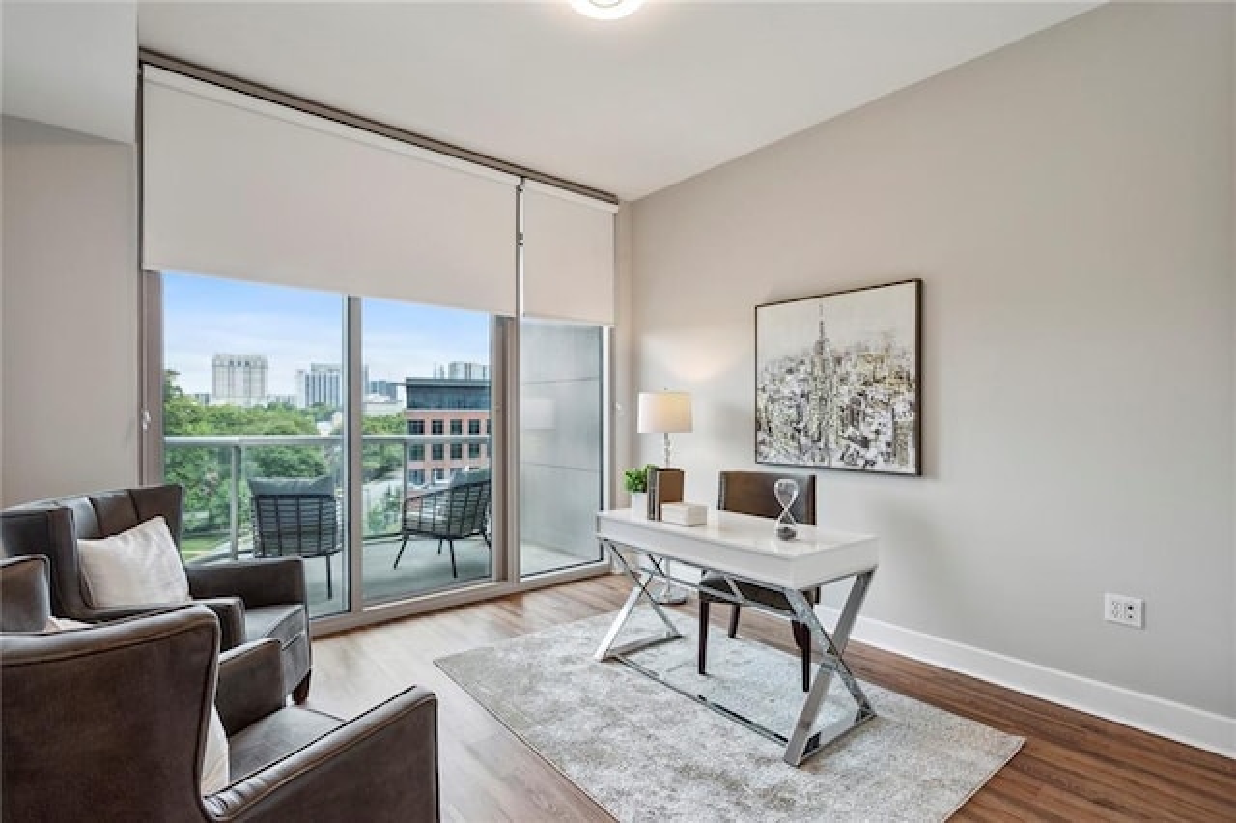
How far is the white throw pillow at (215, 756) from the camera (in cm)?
111.8
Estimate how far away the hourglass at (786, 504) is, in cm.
261.5
